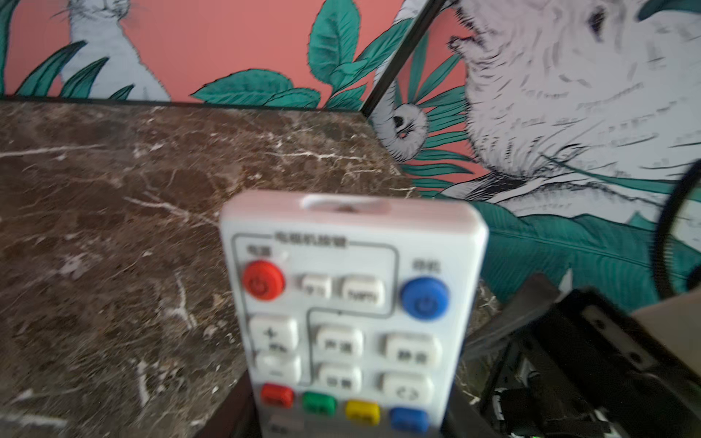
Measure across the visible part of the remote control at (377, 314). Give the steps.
Physical size: about 4.9 cm
Edges: (237, 314), (469, 314)
Size in the image = 469 - 237 = 232 px
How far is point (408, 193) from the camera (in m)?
0.705
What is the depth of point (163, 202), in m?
0.357
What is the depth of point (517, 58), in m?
0.573
